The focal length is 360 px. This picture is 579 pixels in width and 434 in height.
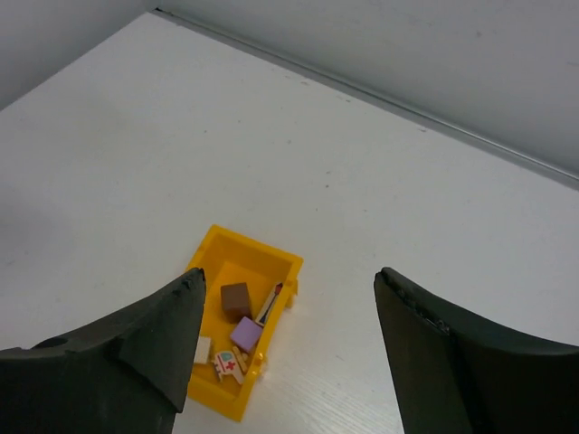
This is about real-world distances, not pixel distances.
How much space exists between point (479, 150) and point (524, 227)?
15.3 centimetres

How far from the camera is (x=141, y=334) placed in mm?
86

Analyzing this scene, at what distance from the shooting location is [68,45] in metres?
0.750

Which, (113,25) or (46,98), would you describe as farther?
(113,25)

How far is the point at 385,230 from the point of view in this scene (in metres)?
0.515

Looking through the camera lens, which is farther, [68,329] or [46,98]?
[46,98]

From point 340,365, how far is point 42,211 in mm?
470

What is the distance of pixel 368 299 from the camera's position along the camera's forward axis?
18.17 inches

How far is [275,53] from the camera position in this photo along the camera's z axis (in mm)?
742

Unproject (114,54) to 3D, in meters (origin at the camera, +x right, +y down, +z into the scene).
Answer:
(-0.358, -0.329, 0.702)

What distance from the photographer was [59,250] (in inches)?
19.01

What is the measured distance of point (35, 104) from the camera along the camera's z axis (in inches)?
24.56

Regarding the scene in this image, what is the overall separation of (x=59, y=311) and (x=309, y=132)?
0.449m

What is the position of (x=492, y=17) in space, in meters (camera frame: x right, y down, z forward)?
(0.285, -0.290, 0.505)

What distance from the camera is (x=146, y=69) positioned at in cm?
68.2

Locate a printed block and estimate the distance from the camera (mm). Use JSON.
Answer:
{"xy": [228, 363], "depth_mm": 410}

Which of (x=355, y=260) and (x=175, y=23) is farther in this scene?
(x=175, y=23)

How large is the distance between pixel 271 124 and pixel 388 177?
0.218 meters
